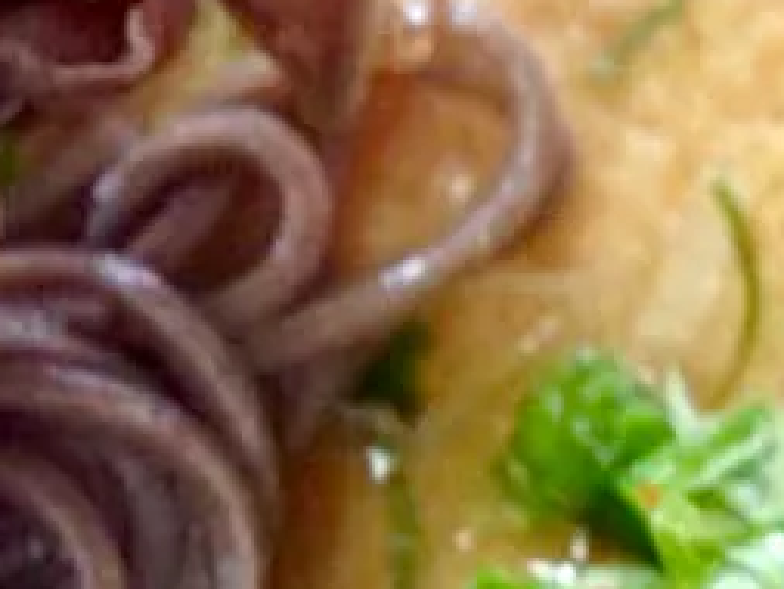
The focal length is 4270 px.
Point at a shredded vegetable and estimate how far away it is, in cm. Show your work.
Pixel: (745, 283)
Endpoints: (726, 398), (732, 184)
Apparent span = √((732 - 726)² + (398 - 184)²) = 214 px
Actual span ≈ 1.4 cm
Distance = focal length · actual span / apparent span = 4270 · 1.4 / 214 = 27.9 cm
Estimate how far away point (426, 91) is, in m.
0.282
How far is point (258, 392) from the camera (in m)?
0.270
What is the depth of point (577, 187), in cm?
28.0
